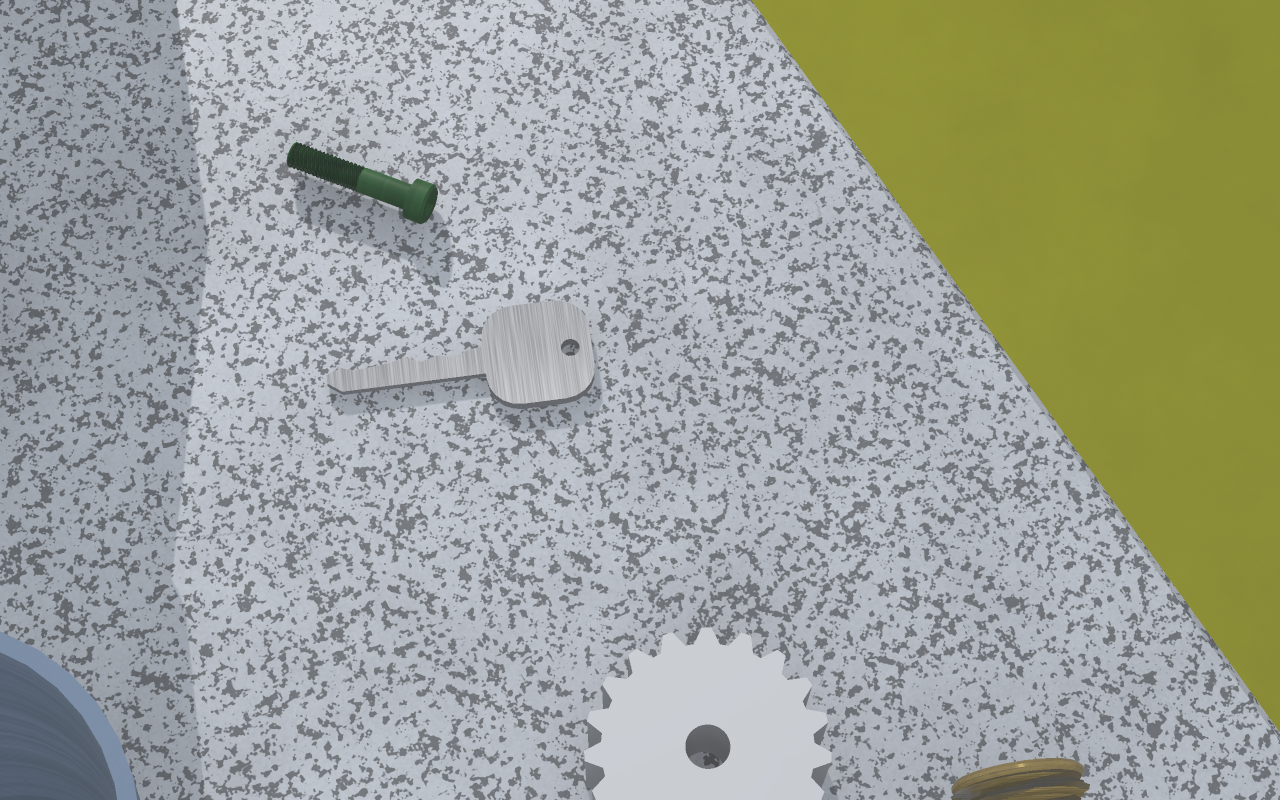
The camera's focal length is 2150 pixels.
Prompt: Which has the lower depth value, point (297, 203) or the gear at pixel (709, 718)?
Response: the gear at pixel (709, 718)

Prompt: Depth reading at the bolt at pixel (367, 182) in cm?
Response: 47.2 centimeters

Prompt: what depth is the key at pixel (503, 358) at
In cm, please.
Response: 46.0 centimeters

